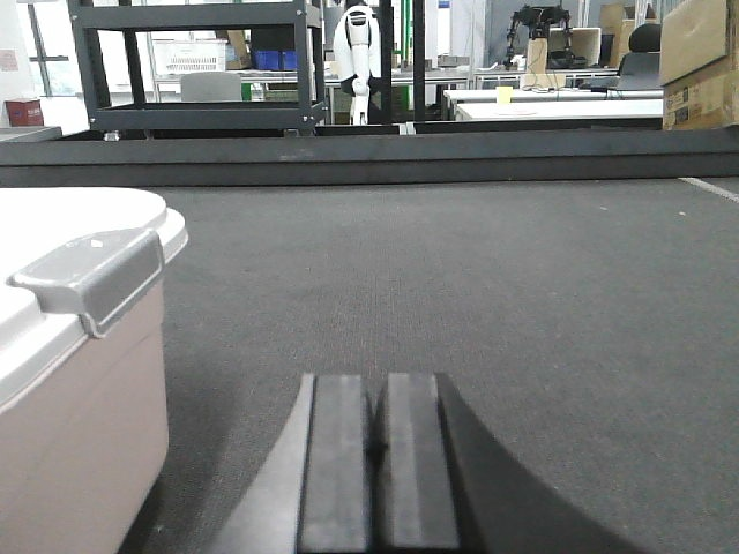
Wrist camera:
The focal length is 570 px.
the white bin seen at (69, 382) observed depth:
20.6 centimetres
sensor-to-spot at (393, 306) distance:
53.3 centimetres
range to the spot at (381, 170):
101.1 centimetres
sensor-to-spot at (345, 365) distance:
43.3 centimetres
camera depth of the spot at (149, 365):
28.1 centimetres
lens-to-spot at (576, 236) distance:
71.3 centimetres
the spot at (252, 528) depth estimate:
7.3 centimetres
distance camera to the spot at (258, 316):
52.0 centimetres
